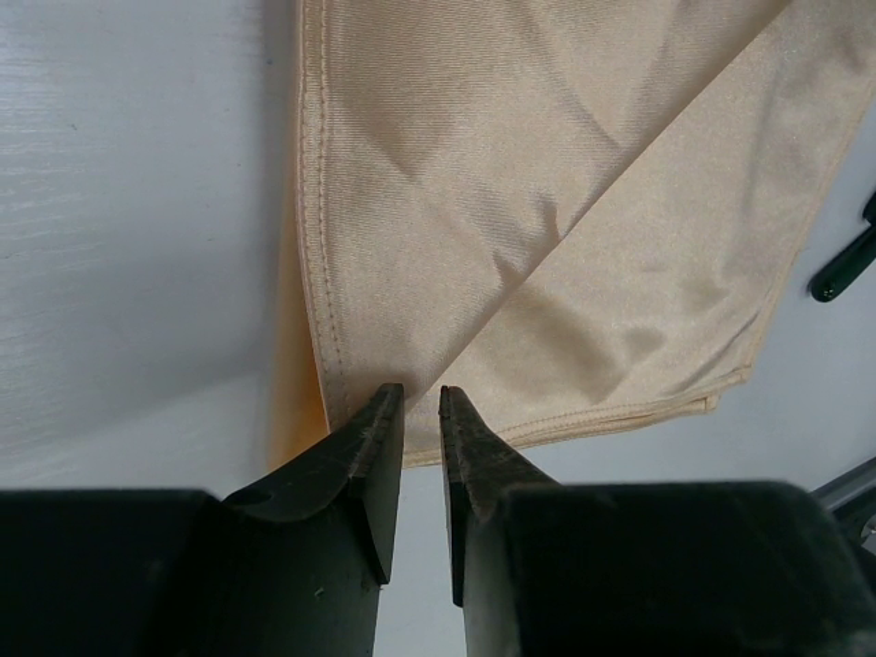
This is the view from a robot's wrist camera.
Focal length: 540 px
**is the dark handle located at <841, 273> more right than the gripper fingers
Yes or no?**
Yes.

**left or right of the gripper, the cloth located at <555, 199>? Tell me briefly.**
The cloth located at <555, 199> lies to the gripper's right.

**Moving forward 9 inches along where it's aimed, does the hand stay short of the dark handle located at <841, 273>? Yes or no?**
No.

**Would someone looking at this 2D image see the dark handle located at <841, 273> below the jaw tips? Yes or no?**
No.

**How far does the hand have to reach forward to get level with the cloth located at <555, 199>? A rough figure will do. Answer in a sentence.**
Depth-wise, along the approach, the cloth located at <555, 199> lies in front of the fingers by 6 centimeters.

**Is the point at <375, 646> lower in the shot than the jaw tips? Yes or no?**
Yes.

